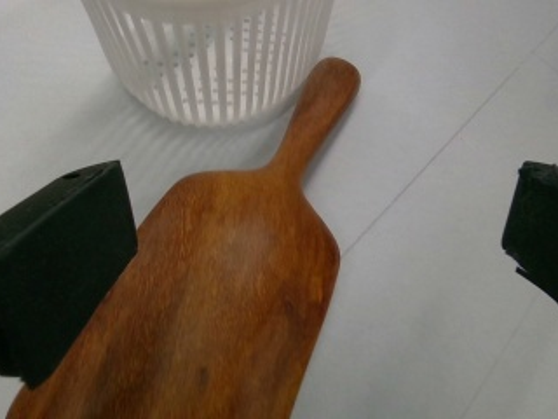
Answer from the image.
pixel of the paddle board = column 229, row 288
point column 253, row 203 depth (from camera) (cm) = 15.9
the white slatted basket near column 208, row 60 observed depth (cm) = 15.4
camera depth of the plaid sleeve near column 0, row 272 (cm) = Not in the image.
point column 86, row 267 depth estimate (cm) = 7.4
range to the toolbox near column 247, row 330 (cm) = Not in this picture.
